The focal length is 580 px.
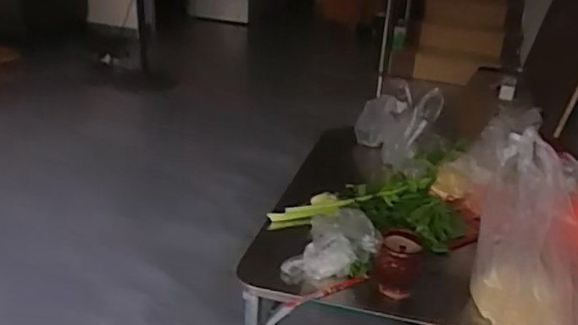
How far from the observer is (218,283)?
1909mm

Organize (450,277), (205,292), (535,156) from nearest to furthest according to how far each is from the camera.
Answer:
(535,156) < (450,277) < (205,292)

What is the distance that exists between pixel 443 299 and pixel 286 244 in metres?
0.356

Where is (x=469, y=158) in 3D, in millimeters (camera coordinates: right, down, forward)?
(430, -9, 1361)

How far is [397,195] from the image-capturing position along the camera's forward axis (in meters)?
1.370

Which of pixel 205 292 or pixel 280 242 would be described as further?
pixel 205 292

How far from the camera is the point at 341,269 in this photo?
1.148 metres

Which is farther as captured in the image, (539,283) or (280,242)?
(280,242)

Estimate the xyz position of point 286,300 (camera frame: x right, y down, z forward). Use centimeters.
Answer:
(-0.3, 26.5, 112.9)

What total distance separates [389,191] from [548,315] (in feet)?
1.617

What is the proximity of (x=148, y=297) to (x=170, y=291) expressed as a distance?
92 mm

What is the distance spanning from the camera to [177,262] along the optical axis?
81.22 inches

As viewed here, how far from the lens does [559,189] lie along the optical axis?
0.919 metres

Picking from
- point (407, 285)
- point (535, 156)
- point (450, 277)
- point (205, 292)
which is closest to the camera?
point (535, 156)

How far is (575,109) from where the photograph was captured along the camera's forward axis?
5.673 ft

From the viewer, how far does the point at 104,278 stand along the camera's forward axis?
2.177 metres

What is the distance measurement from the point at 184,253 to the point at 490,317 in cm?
125.7

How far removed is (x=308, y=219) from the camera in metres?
1.312

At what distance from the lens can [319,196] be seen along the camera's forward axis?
1.380m

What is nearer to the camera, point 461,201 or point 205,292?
point 461,201

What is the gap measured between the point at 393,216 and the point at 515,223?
39.5 centimetres

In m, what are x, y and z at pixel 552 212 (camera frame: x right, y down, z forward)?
(0.430, 0.081, 0.927)

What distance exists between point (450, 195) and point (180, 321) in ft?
3.295
